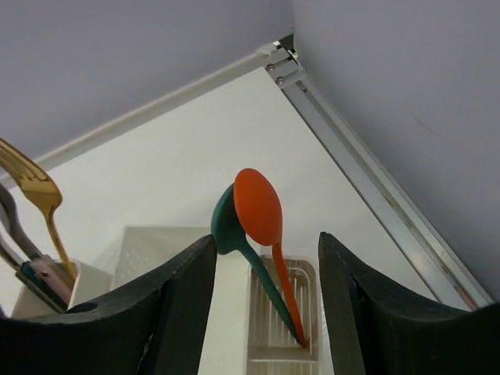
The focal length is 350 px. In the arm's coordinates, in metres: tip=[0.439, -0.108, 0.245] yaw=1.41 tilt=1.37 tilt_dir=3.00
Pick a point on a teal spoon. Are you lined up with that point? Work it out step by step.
Teal spoon: pixel (226, 229)
Spot straight below the gripper: (282, 284)
Offset right in the image ≈ -0.024 m
Offset up in the image ≈ 0.018 m
Image right, in the arm's axes = (cos(yaw), sin(yaw)) = (cos(1.41), sin(1.41)) = (0.160, 0.987)
Image up, in the arm's axes = (-sin(yaw), cos(yaw)) = (-0.987, 0.160)
Move = offset right × image right + offset up × image up = -0.024 × (0.160, 0.987) + 0.018 × (-0.987, 0.160) = (-0.022, -0.021) m
New position = tip + move = (0.439, -0.108) + (-0.022, -0.021) = (0.417, -0.129) m
Distance to move = √((-0.022)² + (-0.021)²) = 0.030 m
Lined up (within 0.02 m)? 0.030 ≥ 0.02, so no
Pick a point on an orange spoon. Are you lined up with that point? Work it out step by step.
Orange spoon: pixel (257, 204)
Spot straight below the gripper: (282, 284)
Offset right in the image ≈ -0.006 m
Offset up in the image ≈ 0.024 m
Image right, in the arm's axes = (cos(yaw), sin(yaw)) = (cos(1.41), sin(1.41)) = (0.160, 0.987)
Image up, in the arm's axes = (-sin(yaw), cos(yaw)) = (-0.987, 0.160)
Move = offset right × image right + offset up × image up = -0.006 × (0.160, 0.987) + 0.024 × (-0.987, 0.160) = (-0.025, -0.002) m
New position = tip + move = (0.439, -0.108) + (-0.025, -0.002) = (0.414, -0.110) m
Distance to move = √((-0.025)² + (-0.002)²) = 0.025 m
Lined up (within 0.02 m)? 0.025 ≥ 0.02, so no
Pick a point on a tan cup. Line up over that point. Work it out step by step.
Tan cup: pixel (272, 371)
Spot straight below the gripper: (282, 284)
Offset right in the image ≈ -0.007 m
Offset up in the image ≈ -0.049 m
Image right, in the arm's axes = (cos(yaw), sin(yaw)) = (cos(1.41), sin(1.41)) = (0.160, 0.987)
Image up, in the arm's axes = (-sin(yaw), cos(yaw)) = (-0.987, 0.160)
Move = offset right × image right + offset up × image up = -0.007 × (0.160, 0.987) + (-0.049) × (-0.987, 0.160) = (0.047, -0.015) m
New position = tip + move = (0.439, -0.108) + (0.047, -0.015) = (0.486, -0.123) m
Distance to move = √(0.047² + (-0.015)²) = 0.049 m
Lined up to begin with (within 0.02 m)? 0.049 ≥ 0.02, so no
